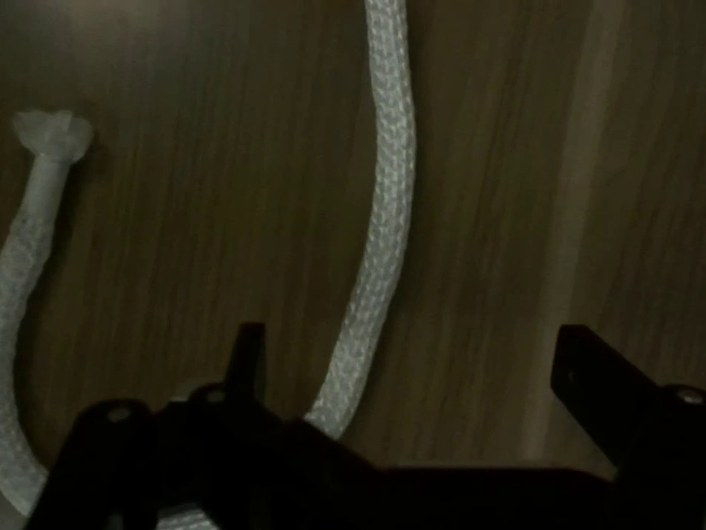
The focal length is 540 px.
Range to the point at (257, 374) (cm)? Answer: 13.0 centimetres
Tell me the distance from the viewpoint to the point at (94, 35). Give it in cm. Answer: 18.5 centimetres
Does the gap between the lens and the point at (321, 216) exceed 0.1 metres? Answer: Yep
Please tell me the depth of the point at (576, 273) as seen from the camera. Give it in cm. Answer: 20.1 centimetres
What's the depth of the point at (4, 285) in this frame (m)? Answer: 0.172 metres
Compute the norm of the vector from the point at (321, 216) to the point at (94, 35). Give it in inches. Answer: 4.0 inches
